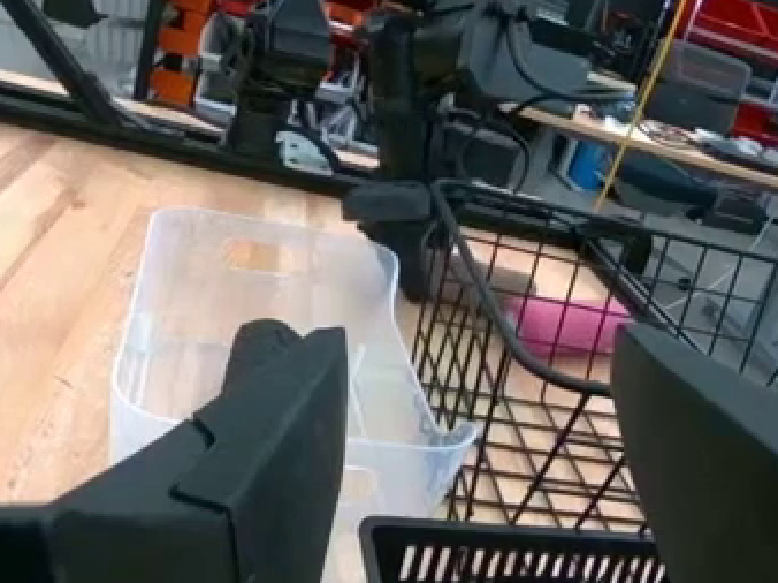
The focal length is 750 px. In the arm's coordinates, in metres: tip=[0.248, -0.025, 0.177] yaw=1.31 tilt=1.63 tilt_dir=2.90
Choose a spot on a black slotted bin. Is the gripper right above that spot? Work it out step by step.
Black slotted bin: pixel (466, 579)
Where the gripper would land: below the picture
Offset right in the picture ≈ 0.053 m
Offset up in the picture ≈ 0.125 m
Picture right, in the arm's axes = (cos(yaw), sin(yaw)) = (cos(1.31), sin(1.31)) = (0.258, 0.966)
Picture up, in the arm's axes = (-sin(yaw), cos(yaw)) = (-0.966, 0.258)
Move = offset right · picture right + offset up · picture up = 0.053 · (0.258, 0.966) + 0.125 · (-0.966, 0.258) = (-0.107, 0.083) m
Target = tip + move = (0.248, -0.025) + (-0.107, 0.083) = (0.141, 0.058) m
Distance to move = √((-0.107)² + 0.083²) = 0.135 m
Lined up (within 0.02 m)? 0.135 ≥ 0.02, so no
